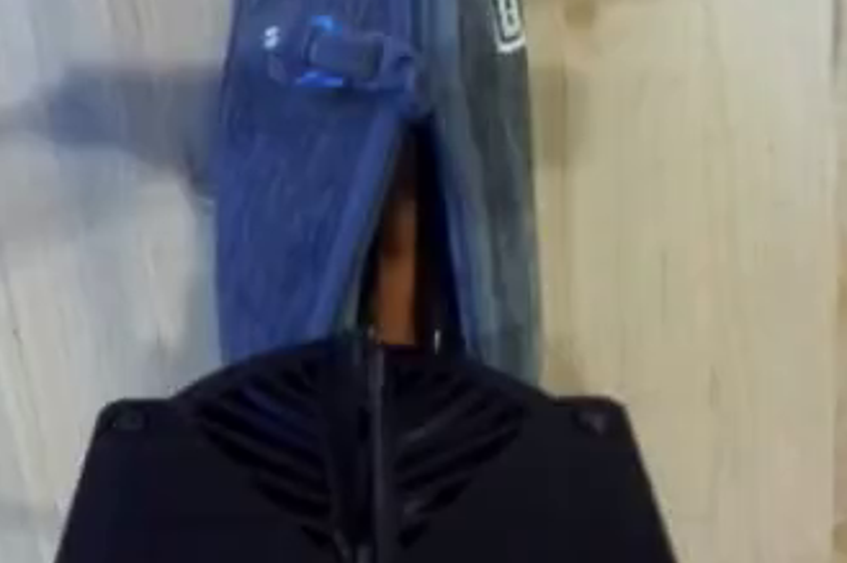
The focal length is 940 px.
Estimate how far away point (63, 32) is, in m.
0.279
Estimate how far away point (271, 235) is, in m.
0.230
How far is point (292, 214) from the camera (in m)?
0.226
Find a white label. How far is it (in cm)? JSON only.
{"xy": [505, 34], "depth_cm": 23.5}
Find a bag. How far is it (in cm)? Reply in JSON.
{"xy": [374, 65], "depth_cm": 20.4}
